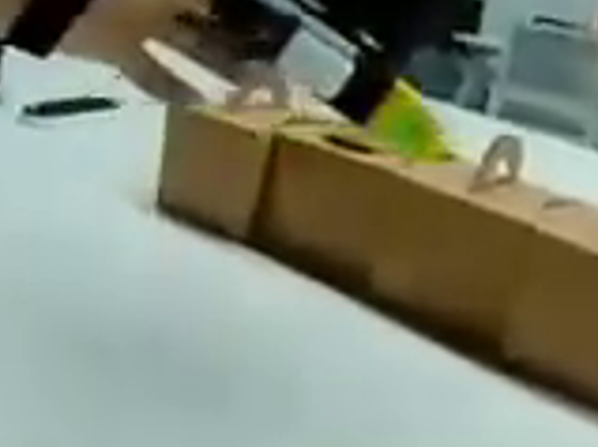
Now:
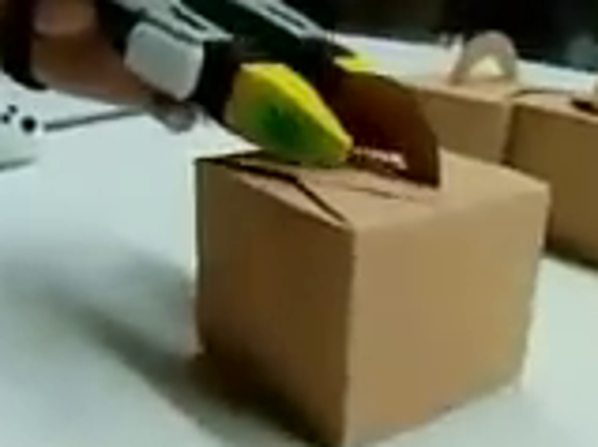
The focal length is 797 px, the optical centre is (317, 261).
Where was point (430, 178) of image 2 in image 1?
moved
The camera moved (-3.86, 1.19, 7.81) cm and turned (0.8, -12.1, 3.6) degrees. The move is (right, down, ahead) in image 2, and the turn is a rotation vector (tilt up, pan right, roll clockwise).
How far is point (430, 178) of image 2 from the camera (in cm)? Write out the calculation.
In image 1: it moved, so can't triangulate
Depth by eye ~ 27.2 cm
